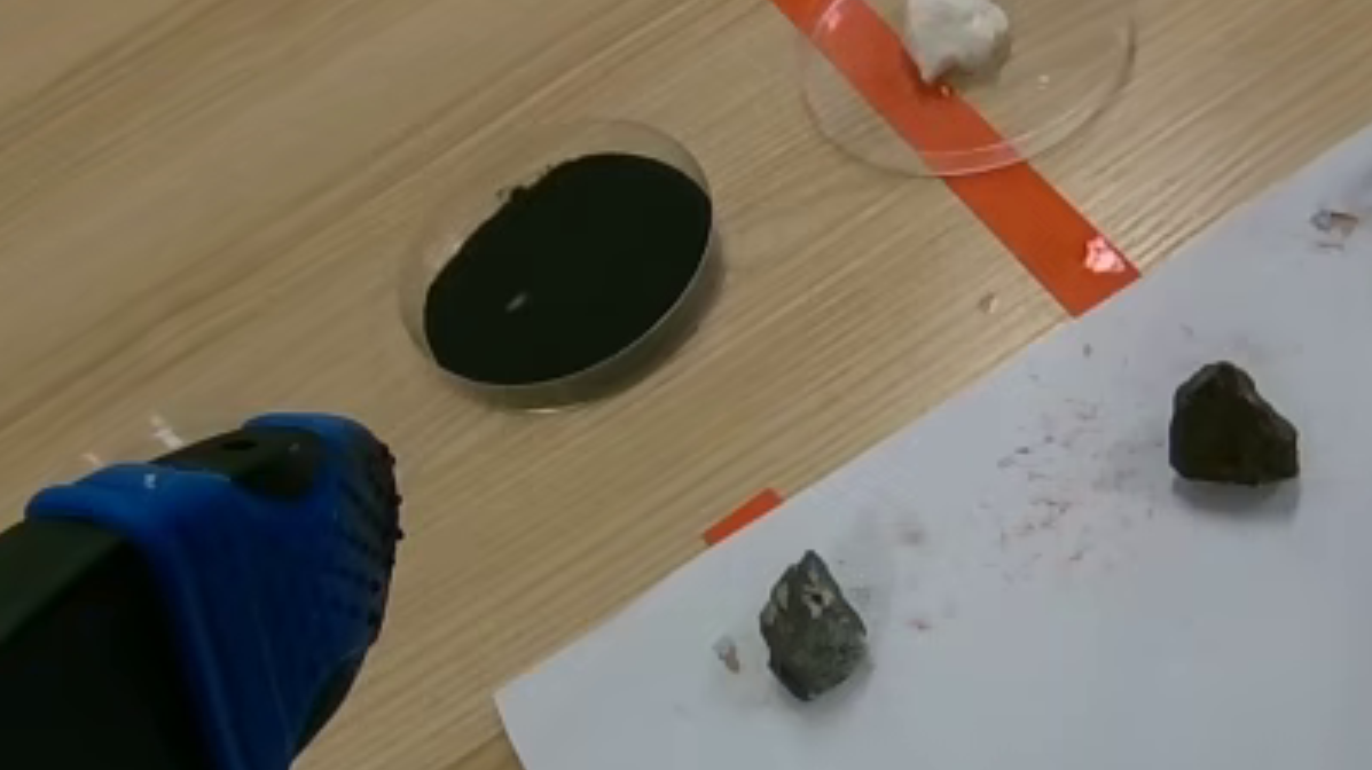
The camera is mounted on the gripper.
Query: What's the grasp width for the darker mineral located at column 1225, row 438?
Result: About 2.4 centimeters.
